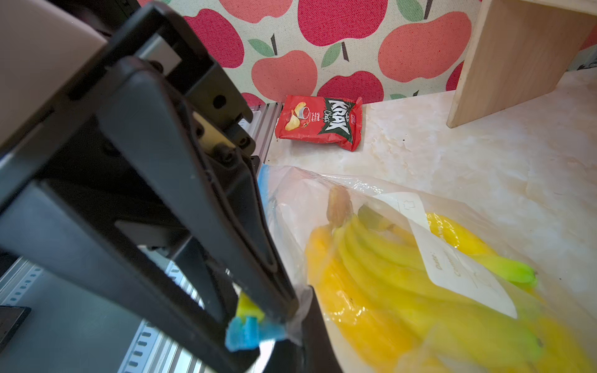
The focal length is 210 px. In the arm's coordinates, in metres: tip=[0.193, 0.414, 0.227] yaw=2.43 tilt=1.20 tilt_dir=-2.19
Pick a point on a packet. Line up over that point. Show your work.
Packet: at (316, 119)
Going straight down, the gripper lands at: (338, 348)
Error right in the picture ~ -0.005 m
Error up in the picture ~ 0.388 m
Picture right, in the arm's axes = (cos(yaw), sin(yaw)) = (cos(2.43), sin(2.43)) = (-0.757, 0.653)
Picture up, in the arm's axes = (-sin(yaw), cos(yaw)) = (-0.653, -0.757)
Move = error right * picture right + error up * picture up = -0.005 * (-0.757, 0.653) + 0.388 * (-0.653, -0.757) = (-0.250, -0.297) m
Goal = tip + move = (0.193, 0.414) + (-0.250, -0.297) = (-0.057, 0.117) m
Length of the move = sqrt((-0.250)**2 + (-0.297)**2) = 0.388 m
Lined up already (within 0.02 m)? 0.388 >= 0.02, so no
